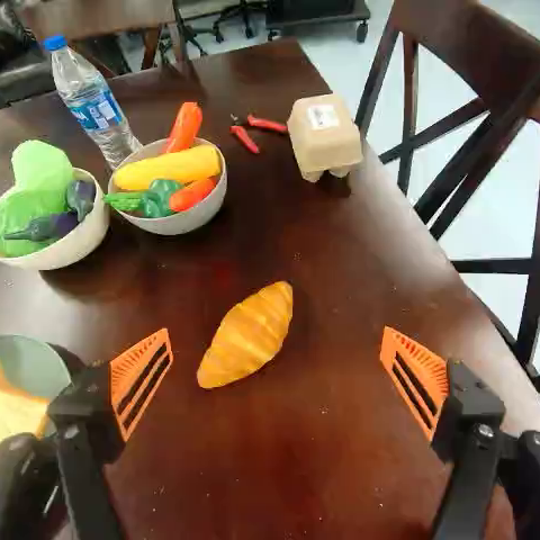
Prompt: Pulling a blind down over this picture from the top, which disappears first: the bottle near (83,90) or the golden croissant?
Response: the bottle

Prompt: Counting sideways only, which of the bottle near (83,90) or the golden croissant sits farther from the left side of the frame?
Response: the golden croissant

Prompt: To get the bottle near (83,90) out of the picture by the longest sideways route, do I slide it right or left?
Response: right

